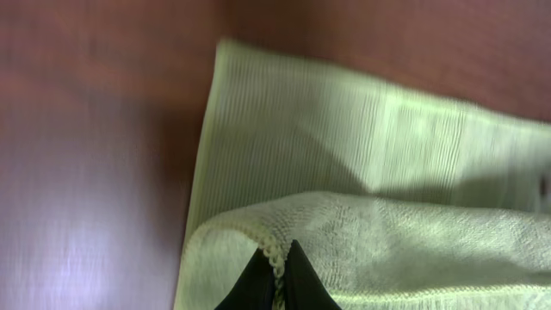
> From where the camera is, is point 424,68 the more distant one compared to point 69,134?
yes
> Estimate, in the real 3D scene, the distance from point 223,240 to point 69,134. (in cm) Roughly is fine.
8 centimeters
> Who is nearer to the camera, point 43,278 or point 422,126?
Point 43,278 is closer.
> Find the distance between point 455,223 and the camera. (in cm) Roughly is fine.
Point 455,223 sits about 18 centimeters away.
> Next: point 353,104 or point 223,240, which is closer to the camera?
The nearer one is point 223,240.
